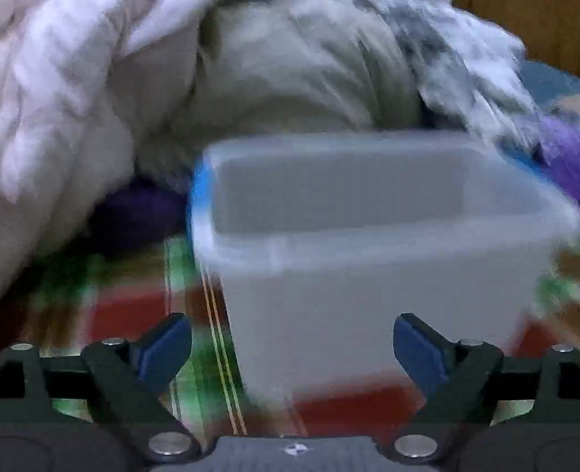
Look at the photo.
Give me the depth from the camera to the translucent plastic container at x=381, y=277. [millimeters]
236 millimeters
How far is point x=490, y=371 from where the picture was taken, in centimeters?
8.4 centimeters
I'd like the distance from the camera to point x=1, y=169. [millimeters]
298 millimeters
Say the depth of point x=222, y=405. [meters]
0.290 meters
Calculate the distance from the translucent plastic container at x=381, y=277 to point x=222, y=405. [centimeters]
15.7 centimeters
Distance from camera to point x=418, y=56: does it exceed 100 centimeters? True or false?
false
